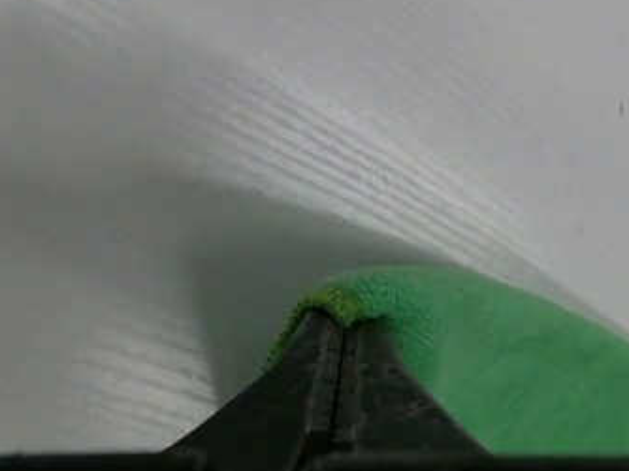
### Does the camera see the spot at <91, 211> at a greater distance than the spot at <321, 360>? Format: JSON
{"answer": true}

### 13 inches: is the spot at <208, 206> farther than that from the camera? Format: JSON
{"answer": false}

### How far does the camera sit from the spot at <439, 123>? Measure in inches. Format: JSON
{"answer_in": 8.7}

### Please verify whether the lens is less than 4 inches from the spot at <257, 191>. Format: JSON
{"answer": false}

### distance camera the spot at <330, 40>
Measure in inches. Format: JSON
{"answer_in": 8.0}

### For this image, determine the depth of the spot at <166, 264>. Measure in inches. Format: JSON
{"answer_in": 7.8}

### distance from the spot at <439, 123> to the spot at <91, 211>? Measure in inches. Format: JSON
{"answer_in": 4.0}

